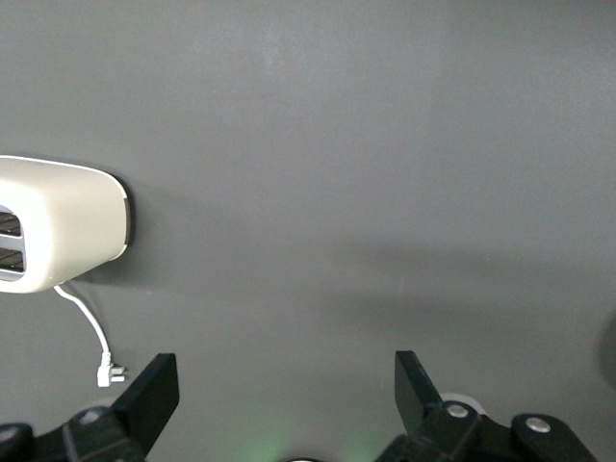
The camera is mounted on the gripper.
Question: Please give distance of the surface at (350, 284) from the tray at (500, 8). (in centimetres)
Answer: Tray not found

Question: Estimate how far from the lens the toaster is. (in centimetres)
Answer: 40.6

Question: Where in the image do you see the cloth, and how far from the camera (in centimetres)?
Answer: Not visible

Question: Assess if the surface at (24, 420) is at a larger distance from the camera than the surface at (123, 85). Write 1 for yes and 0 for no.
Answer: 1

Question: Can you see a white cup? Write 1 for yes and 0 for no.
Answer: 0

